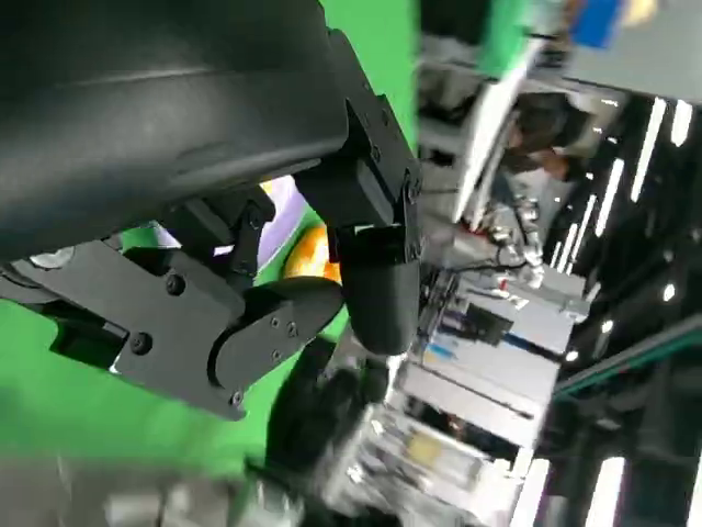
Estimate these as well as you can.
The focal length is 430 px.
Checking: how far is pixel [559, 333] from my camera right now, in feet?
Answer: approximately 11.6 feet
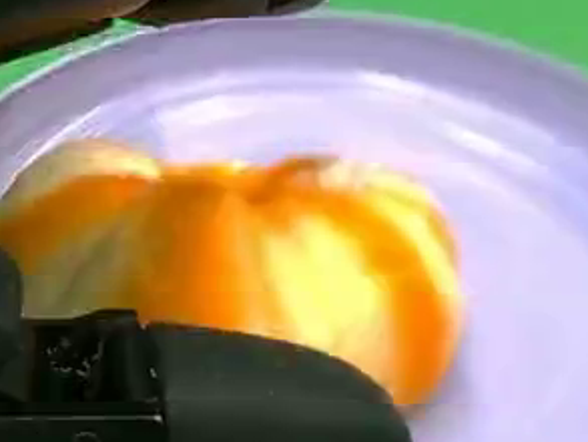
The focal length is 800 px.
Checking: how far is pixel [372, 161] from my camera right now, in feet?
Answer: approximately 0.8 feet
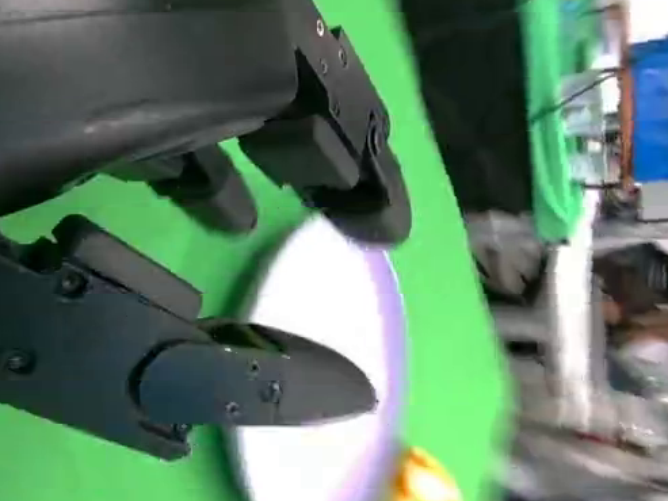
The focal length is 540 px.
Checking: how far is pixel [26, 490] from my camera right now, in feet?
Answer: approximately 0.6 feet
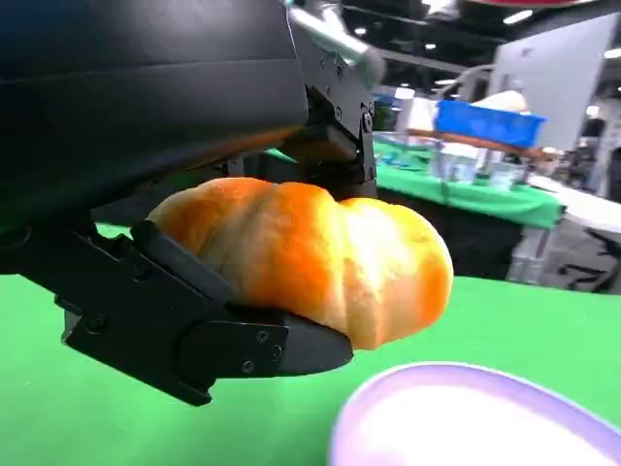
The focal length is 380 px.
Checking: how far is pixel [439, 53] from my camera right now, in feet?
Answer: approximately 14.6 feet
